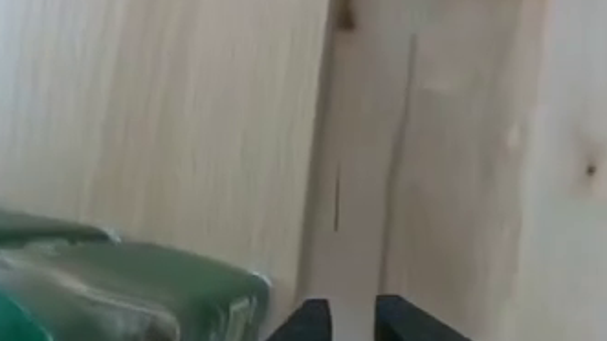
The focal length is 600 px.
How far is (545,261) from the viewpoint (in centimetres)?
20.5

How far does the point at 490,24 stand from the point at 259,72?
0.090 m

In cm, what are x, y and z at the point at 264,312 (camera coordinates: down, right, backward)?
(4.1, -1.1, -17.0)

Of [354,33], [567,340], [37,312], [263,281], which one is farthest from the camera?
[354,33]

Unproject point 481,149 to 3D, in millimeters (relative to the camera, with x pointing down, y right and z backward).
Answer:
(-7, 63, -212)

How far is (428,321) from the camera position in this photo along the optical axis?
9.0cm

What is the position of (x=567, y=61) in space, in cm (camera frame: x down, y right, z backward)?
(-3.8, 9.2, -21.2)

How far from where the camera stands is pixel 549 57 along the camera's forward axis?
0.213 meters

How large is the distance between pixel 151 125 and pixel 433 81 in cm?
10.1

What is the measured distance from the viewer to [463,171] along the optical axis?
21.2 centimetres

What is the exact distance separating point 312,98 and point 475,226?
0.255 feet

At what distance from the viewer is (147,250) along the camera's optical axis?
6.49 inches

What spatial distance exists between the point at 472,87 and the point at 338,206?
0.064m

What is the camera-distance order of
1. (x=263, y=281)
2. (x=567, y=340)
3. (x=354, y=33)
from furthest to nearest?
(x=354, y=33), (x=567, y=340), (x=263, y=281)

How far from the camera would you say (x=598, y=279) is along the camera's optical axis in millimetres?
202

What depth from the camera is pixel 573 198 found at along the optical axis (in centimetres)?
20.6

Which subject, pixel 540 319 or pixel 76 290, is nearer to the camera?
pixel 76 290

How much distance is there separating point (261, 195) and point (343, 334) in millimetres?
68

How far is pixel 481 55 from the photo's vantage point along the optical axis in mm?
216

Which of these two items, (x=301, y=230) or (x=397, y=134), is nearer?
(x=301, y=230)

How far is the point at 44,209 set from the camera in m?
0.184

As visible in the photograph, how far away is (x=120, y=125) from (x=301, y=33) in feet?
0.205
